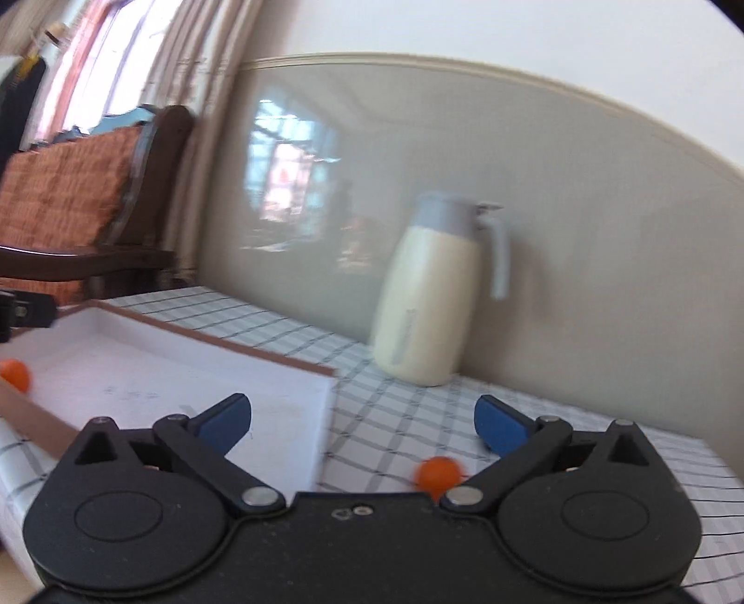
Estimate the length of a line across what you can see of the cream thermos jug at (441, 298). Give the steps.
Actual size ≈ 26.6 cm
Edge pixels: (413, 383), (475, 201)
Size in the image = √((475 − 413)² + (383 − 201)²) = 192 px
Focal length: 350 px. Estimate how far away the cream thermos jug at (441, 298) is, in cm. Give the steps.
Depth = focal length × actual size ÷ size in the image = 350 × 26.6 ÷ 192 = 48.5 cm
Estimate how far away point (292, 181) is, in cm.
65.1
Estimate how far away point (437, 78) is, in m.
0.530
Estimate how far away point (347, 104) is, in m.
0.593
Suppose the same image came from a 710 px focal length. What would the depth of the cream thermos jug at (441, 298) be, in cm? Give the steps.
Depth = focal length × actual size ÷ size in the image = 710 × 26.6 ÷ 192 = 98.4 cm
